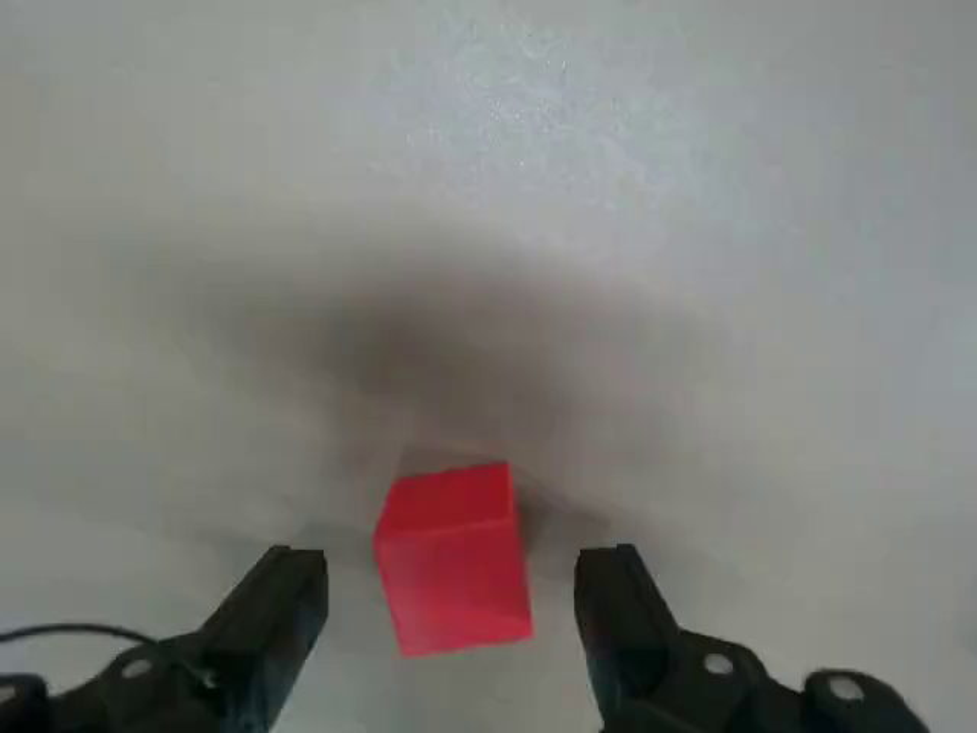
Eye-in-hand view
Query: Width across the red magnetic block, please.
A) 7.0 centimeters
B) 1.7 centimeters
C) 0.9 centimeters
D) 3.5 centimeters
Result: D
